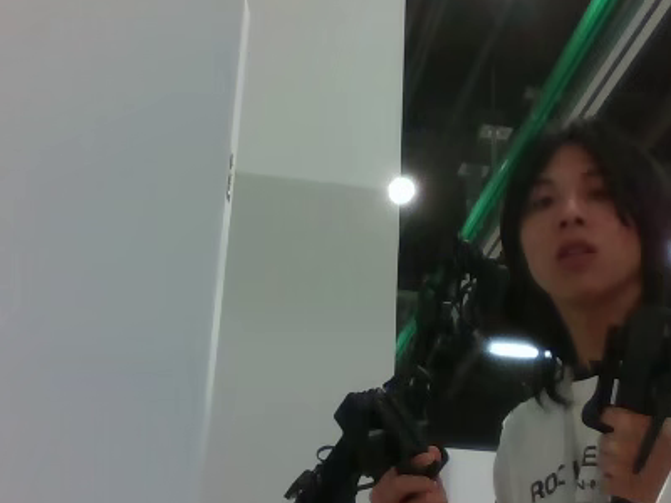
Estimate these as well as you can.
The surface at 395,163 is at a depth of 8.2 feet.
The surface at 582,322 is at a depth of 4.1 feet.
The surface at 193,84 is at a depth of 3.1 feet.
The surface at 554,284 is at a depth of 4.1 feet.
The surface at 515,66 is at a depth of 22.3 feet.
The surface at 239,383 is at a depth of 7.2 feet.
